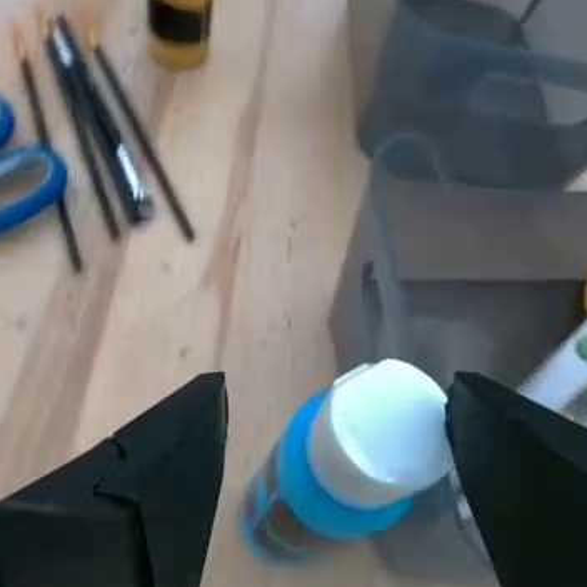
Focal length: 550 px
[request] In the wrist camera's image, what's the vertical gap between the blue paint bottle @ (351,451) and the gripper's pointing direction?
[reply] Down by 6 mm.
